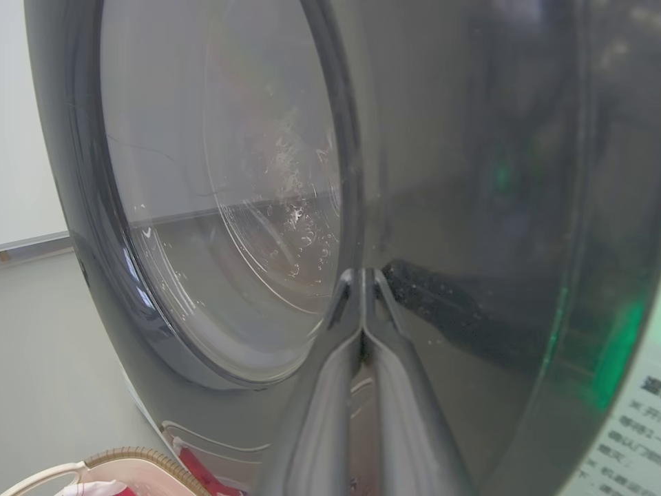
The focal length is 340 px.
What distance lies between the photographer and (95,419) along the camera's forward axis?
52.9 centimetres

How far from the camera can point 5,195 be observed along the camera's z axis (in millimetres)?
845

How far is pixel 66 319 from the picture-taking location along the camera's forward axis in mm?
771

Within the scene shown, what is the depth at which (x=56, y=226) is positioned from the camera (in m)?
0.947

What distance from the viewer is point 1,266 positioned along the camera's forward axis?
872mm

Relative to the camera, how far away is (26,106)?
32.87 inches

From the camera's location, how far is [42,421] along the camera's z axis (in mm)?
518

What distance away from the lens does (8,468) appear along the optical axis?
1.441 ft

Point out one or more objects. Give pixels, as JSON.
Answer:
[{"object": "washing machine door", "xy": [220, 207]}]
